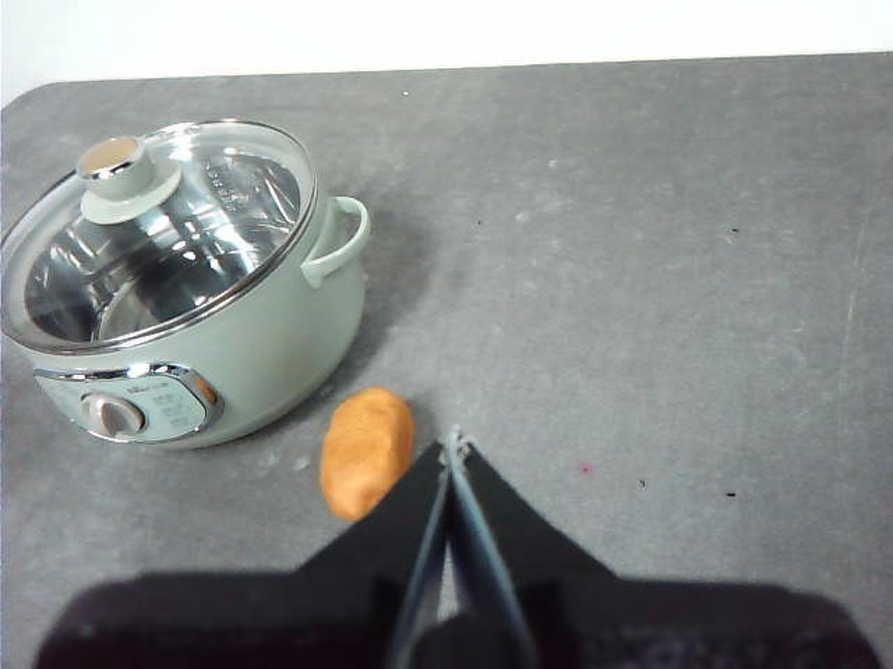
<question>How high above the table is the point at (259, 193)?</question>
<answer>10.0 cm</answer>
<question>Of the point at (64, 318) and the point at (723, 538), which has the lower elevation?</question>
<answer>the point at (723, 538)</answer>
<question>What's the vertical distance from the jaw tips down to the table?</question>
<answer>27.2 cm</answer>
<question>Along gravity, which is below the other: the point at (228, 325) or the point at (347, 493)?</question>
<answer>the point at (347, 493)</answer>
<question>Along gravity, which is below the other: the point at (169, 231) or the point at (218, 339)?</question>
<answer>the point at (169, 231)</answer>
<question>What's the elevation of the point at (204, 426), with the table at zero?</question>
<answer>5.2 cm</answer>
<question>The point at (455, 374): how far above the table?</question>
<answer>0.0 cm</answer>
